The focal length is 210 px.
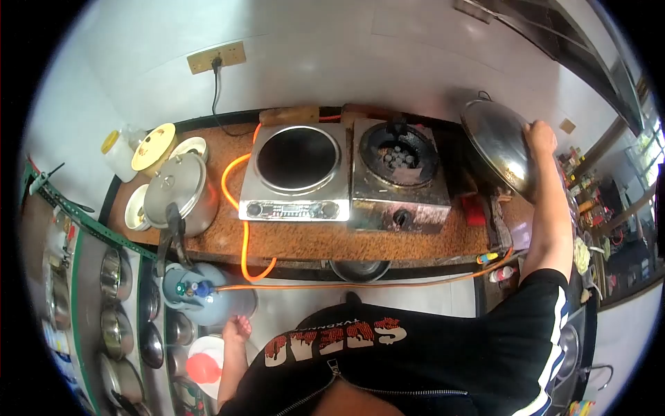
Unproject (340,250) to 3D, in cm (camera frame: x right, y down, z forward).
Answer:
(-1.6, 12.0, 63.4)

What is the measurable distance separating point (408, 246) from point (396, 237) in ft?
0.165

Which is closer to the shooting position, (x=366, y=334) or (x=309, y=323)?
(x=366, y=334)

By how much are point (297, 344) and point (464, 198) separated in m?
0.774

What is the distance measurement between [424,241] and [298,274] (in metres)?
0.874

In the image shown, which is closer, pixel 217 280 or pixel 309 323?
pixel 309 323

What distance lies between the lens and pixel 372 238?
0.658 meters

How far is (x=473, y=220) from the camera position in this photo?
2.353 ft

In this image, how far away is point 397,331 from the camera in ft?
0.850

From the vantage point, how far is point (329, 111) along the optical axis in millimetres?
1601

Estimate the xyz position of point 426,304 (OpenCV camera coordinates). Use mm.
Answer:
(556, 645, 1299)

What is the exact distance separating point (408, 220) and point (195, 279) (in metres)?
0.915

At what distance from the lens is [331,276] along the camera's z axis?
127.3 cm

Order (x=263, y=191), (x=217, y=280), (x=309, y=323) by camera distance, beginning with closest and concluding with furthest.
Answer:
1. (x=309, y=323)
2. (x=263, y=191)
3. (x=217, y=280)

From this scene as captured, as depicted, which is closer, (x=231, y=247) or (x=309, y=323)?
(x=309, y=323)

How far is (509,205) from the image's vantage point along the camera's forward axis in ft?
2.506

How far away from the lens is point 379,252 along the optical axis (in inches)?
25.07

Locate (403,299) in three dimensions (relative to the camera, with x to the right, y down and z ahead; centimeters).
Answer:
(38.5, 59.6, 130.7)

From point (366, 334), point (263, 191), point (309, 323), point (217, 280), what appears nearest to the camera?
point (366, 334)

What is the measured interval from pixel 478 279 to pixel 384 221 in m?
1.245

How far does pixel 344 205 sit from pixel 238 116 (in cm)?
64.9

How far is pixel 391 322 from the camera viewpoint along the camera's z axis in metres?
0.286

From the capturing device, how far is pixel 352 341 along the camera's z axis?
0.256 metres
